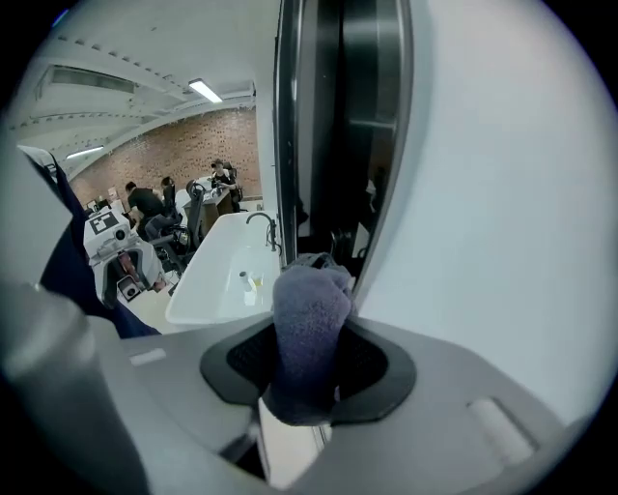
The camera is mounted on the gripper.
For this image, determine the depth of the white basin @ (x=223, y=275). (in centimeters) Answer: 135.5 cm.
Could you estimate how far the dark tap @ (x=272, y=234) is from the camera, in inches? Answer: 46.2 in.
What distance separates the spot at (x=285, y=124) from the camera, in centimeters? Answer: 13.6 cm.
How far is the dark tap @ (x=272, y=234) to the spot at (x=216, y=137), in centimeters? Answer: 339.2 cm.
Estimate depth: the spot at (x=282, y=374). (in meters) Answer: 0.078 m.
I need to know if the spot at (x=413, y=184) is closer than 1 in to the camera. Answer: Nope.
